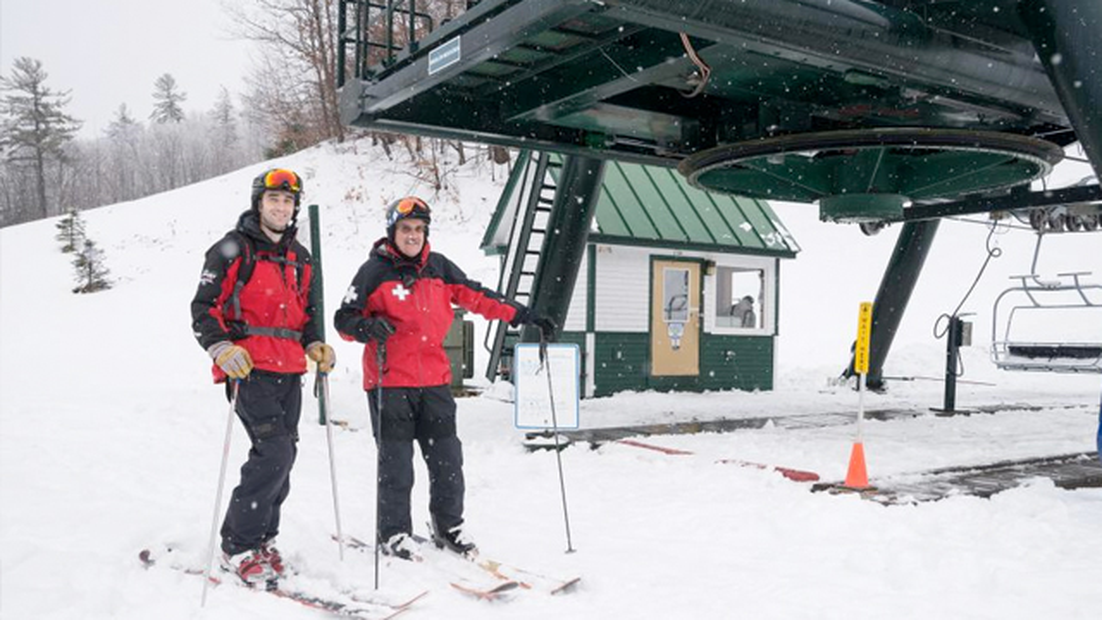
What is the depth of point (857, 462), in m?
6.352
